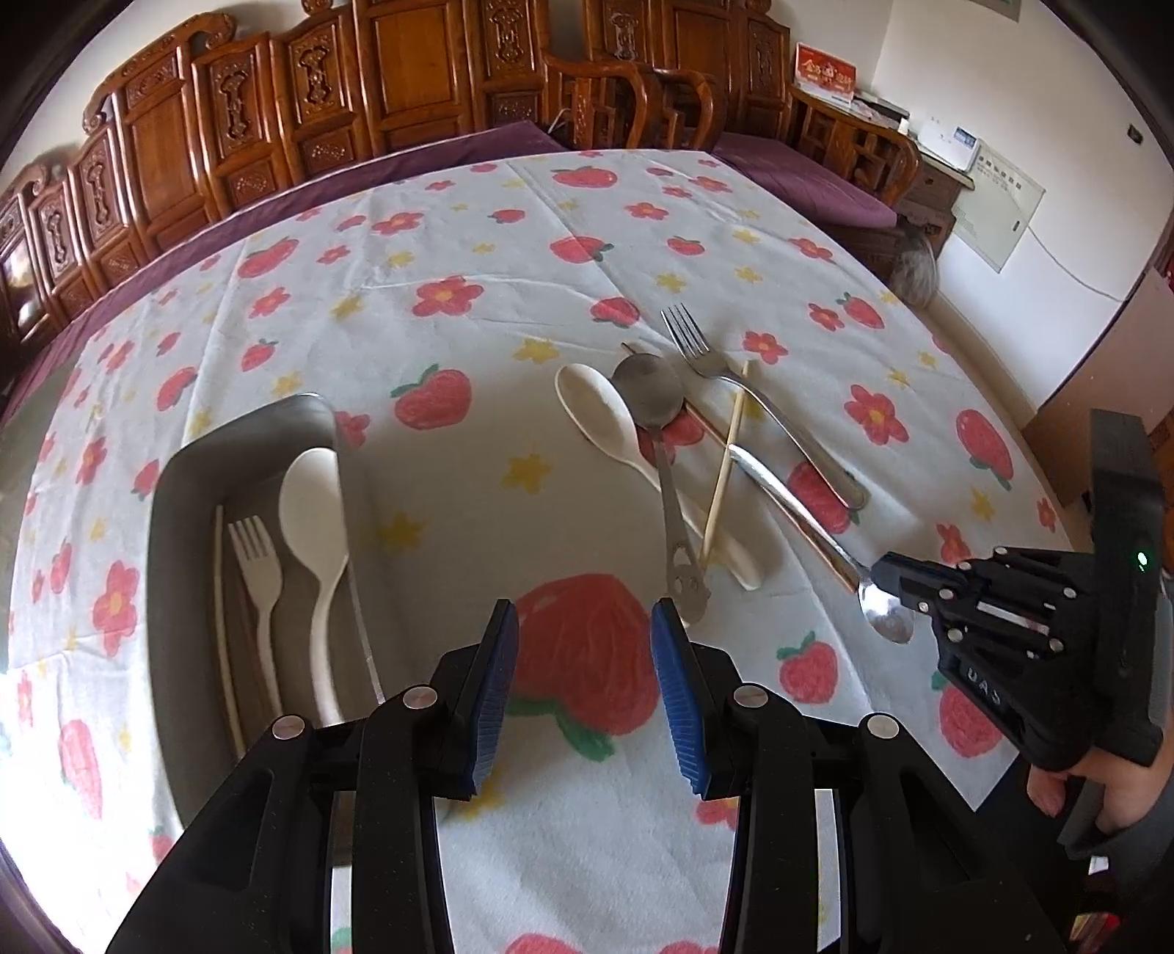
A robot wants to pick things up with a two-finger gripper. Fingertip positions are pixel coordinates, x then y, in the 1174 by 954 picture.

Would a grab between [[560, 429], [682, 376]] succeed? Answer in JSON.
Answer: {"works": true}

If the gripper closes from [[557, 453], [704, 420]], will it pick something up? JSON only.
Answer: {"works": false, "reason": "slips"}

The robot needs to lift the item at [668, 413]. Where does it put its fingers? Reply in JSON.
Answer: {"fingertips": [[547, 411], [691, 392]]}

